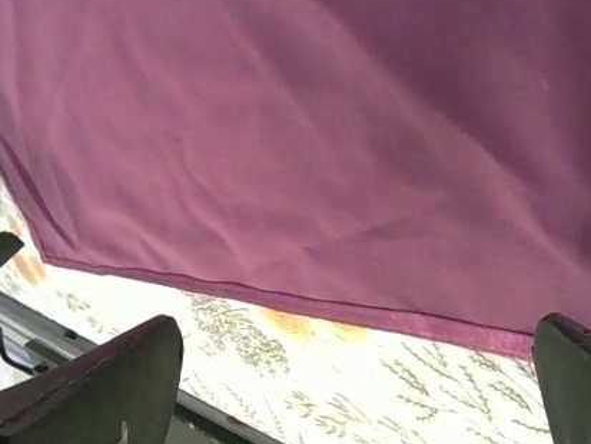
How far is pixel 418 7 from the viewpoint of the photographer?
0.167m

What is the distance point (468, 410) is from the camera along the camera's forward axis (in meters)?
0.229

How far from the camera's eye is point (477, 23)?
0.157m

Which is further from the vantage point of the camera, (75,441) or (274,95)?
(274,95)

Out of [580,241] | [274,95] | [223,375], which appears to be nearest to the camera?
[580,241]

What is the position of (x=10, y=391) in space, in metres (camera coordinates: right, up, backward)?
(-0.045, -0.027, -0.101)

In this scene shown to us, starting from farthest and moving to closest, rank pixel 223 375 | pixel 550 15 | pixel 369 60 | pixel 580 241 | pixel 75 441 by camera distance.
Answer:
pixel 223 375
pixel 369 60
pixel 580 241
pixel 550 15
pixel 75 441

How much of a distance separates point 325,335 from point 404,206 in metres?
0.093

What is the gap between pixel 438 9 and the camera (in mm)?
163

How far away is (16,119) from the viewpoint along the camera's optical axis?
0.410 meters

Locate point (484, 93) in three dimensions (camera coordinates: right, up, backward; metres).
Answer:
(0.051, 0.035, -0.164)

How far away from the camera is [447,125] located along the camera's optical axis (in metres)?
0.177

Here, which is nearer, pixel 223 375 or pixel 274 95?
pixel 274 95

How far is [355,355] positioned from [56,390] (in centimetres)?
18.2

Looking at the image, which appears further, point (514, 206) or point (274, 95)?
point (274, 95)

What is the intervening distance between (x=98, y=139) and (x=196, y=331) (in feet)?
0.397

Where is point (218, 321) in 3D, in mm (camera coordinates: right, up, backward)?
(-42, -55, -344)

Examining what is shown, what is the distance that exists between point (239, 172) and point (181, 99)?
0.131 ft

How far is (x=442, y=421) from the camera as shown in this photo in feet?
0.799

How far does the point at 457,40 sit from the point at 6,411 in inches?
5.28

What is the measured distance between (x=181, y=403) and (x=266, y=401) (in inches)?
5.05

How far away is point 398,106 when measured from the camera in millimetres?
187

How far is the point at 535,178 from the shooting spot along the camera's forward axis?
0.538 ft
